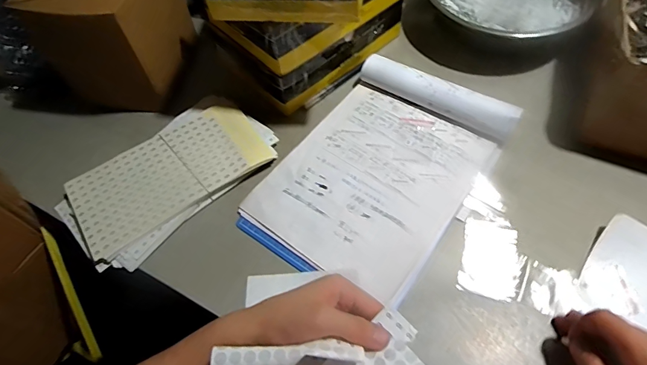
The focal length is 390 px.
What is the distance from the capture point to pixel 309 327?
32.4 cm

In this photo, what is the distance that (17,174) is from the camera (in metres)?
0.557

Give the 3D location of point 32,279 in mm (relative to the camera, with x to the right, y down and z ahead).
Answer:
(-395, 131, 535)

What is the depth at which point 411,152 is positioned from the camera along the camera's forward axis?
0.509 meters

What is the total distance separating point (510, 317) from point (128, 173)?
46.7 cm

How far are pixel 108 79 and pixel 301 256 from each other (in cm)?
35.6

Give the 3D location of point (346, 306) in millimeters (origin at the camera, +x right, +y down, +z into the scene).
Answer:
(20, 112, 356)

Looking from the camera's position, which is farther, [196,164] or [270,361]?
[196,164]

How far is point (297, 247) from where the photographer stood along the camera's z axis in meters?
0.452

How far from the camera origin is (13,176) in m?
0.556

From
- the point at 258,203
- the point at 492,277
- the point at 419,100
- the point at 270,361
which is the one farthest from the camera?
the point at 419,100

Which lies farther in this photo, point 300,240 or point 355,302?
point 300,240

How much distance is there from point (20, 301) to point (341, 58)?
1.798ft

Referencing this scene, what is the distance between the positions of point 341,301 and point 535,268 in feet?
0.733

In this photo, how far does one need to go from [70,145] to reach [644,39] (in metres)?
0.833

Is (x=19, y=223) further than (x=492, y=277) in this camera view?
Yes

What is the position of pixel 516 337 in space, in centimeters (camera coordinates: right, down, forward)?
(19.2, 15.4, 39.2)

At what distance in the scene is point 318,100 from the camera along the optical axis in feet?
1.867

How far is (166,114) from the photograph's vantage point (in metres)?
0.592

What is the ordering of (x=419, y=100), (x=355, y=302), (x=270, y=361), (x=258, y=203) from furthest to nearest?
(x=419, y=100) > (x=258, y=203) > (x=355, y=302) > (x=270, y=361)

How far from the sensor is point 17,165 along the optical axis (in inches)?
21.85

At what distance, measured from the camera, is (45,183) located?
0.572 metres

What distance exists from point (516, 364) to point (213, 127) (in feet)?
1.441
